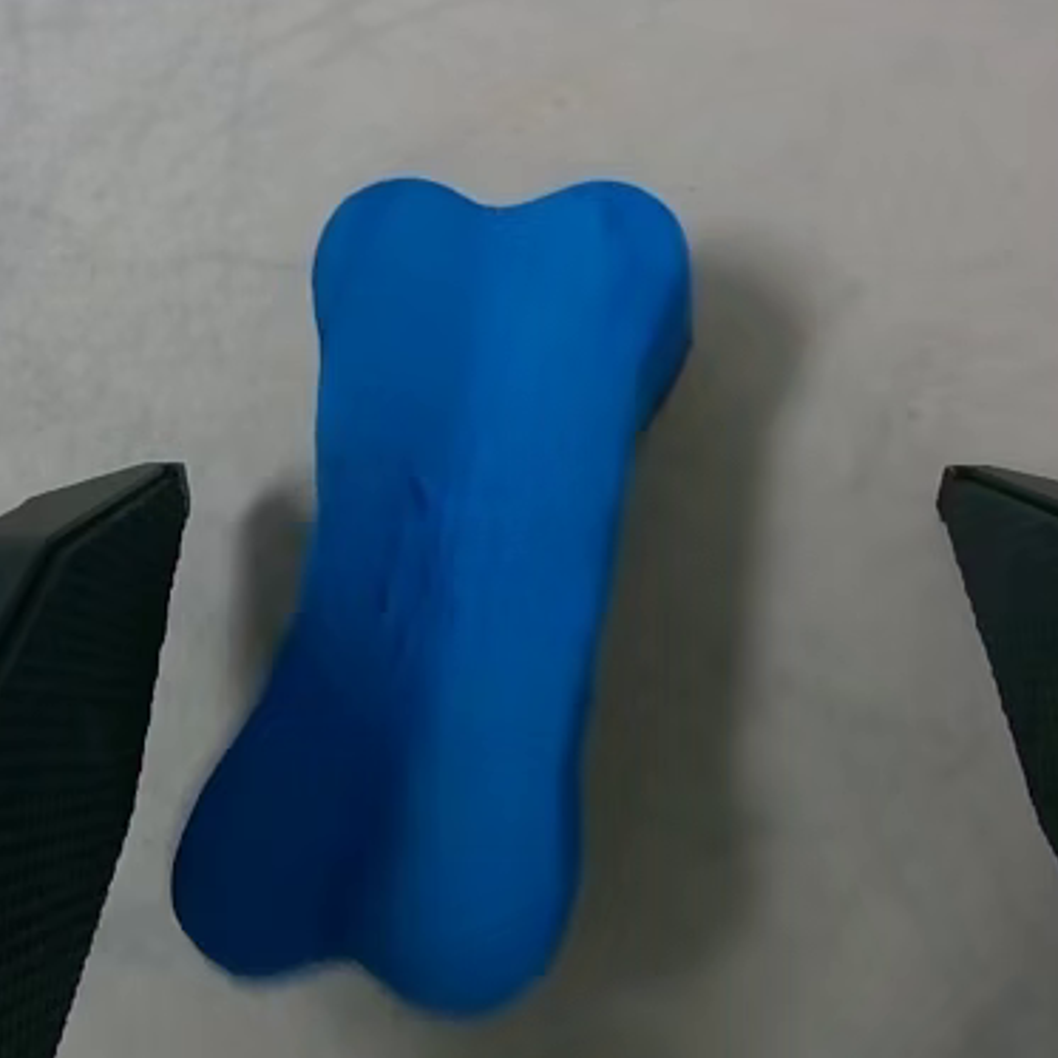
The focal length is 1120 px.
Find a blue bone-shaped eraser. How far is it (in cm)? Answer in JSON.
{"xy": [469, 588], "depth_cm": 9.4}
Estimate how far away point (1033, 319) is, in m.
0.116
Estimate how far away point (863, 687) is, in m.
0.100
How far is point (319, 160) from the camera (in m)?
0.139
